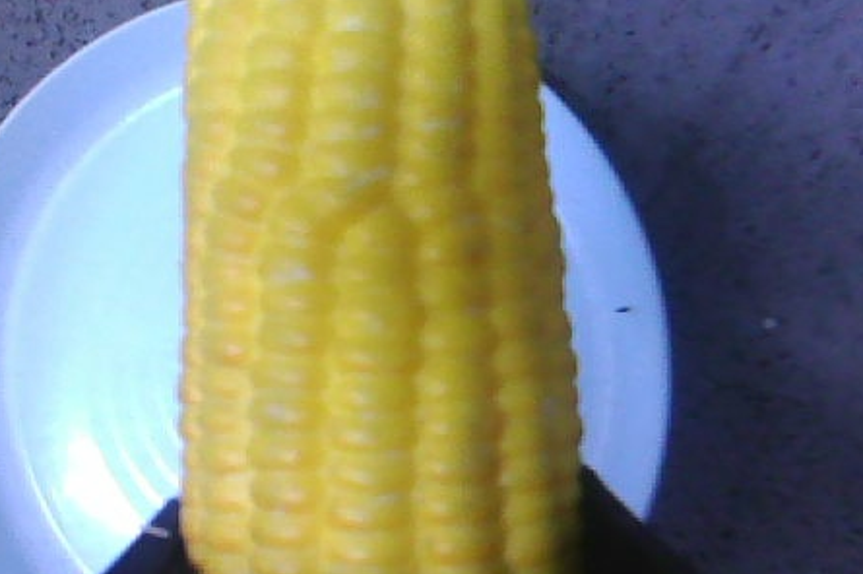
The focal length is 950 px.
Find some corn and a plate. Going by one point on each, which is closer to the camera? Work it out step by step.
Corn: at (381, 427), depth ≈ 8.5 cm
Plate: at (49, 307), depth ≈ 25.5 cm
Depths: 8.5 < 25.5
Closer: corn
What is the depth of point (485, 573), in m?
0.085
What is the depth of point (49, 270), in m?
0.256
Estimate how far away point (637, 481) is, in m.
0.216
